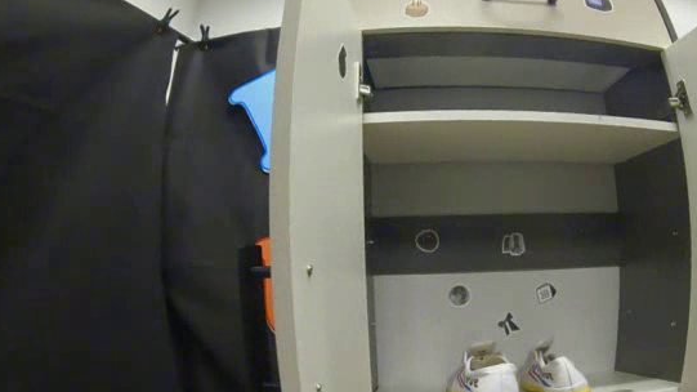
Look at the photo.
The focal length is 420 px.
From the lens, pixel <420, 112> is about 53.1 cm away.
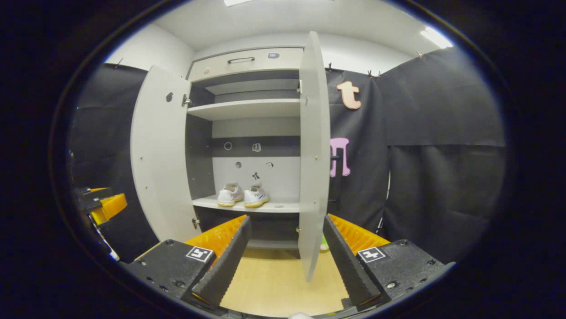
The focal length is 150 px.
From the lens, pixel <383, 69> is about 97.0 cm away.
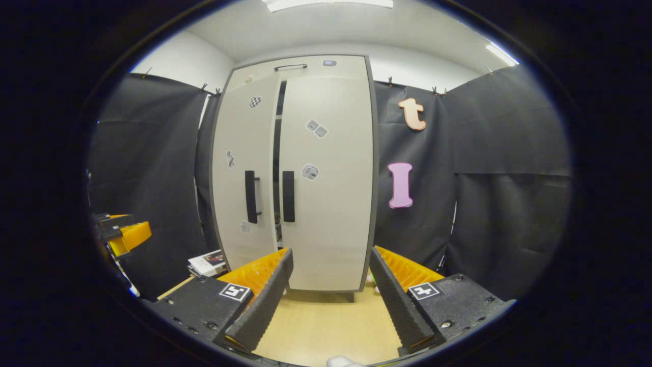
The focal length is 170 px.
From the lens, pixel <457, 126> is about 78.3 cm away.
